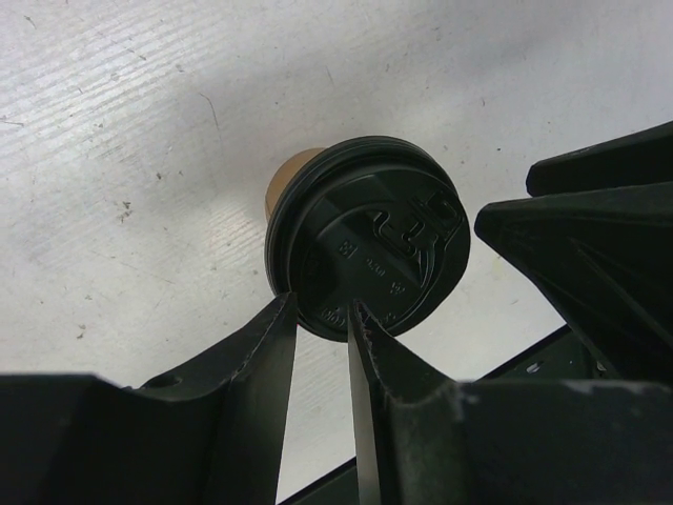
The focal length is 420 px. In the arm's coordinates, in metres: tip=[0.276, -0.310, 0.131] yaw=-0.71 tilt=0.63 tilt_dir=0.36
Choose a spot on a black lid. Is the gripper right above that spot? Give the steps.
Black lid: pixel (368, 223)
Going straight down, the gripper lands at: (309, 287)
Error right in the picture ≈ 0.023 m
Error up in the picture ≈ 0.026 m
Picture right, in the arm's axes = (cos(yaw), sin(yaw)) = (cos(-0.71), sin(-0.71)) = (0.758, -0.652)
Picture up, in the arm's axes = (-sin(yaw), cos(yaw)) = (0.652, 0.758)
Move = error right × picture right + error up × picture up = 0.023 × (0.758, -0.652) + 0.026 × (0.652, 0.758) = (0.034, 0.005) m
Target = tip + move = (0.276, -0.310) + (0.034, 0.005) = (0.310, -0.305) m
Length of the move = √(0.034² + 0.005²) = 0.034 m
Lined up (within 0.02 m)? 0.034 ≥ 0.02, so no
